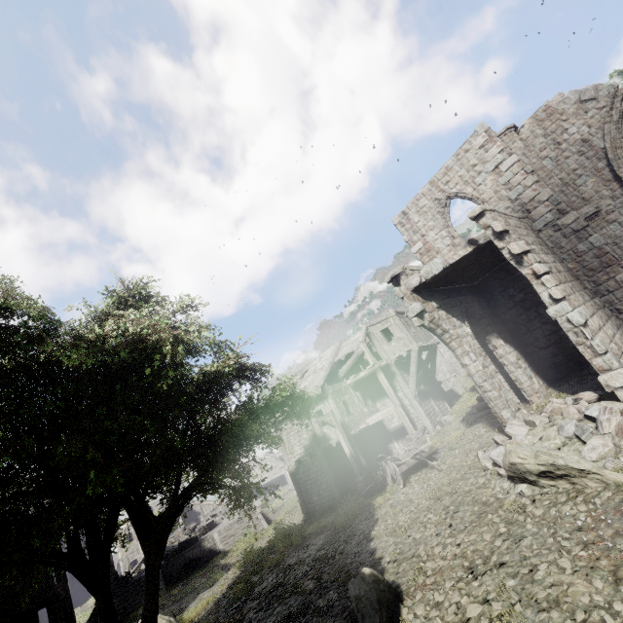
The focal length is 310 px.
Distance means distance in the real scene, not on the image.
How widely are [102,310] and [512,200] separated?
16.2m

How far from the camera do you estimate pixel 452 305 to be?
12.4m

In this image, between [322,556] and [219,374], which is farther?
[322,556]

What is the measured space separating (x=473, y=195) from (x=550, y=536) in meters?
13.5

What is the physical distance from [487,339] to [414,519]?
751 cm

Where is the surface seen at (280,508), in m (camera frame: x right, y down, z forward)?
(-3.19, 20.53, 32.44)

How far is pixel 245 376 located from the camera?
9930mm

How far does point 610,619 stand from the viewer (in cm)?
369

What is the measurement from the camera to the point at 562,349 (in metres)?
12.8

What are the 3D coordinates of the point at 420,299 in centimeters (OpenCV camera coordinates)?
(393, -44, 1127)

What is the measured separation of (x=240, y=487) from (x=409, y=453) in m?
7.84

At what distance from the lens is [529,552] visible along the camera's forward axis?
5.37 metres

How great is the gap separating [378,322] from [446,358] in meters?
24.5

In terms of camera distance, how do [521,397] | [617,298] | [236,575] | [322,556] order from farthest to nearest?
[236,575], [521,397], [617,298], [322,556]

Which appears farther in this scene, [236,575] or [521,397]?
[236,575]

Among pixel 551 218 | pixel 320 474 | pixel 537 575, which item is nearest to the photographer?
pixel 537 575

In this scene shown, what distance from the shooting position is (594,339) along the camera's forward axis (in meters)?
8.18

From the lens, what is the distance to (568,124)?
12.2 meters

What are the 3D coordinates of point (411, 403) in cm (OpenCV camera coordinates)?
(654, 603, 2042)

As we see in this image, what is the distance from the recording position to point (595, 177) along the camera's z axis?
38.7 feet

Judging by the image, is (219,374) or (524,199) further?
(524,199)

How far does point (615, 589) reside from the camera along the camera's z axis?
398cm

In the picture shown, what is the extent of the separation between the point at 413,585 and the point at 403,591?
236mm
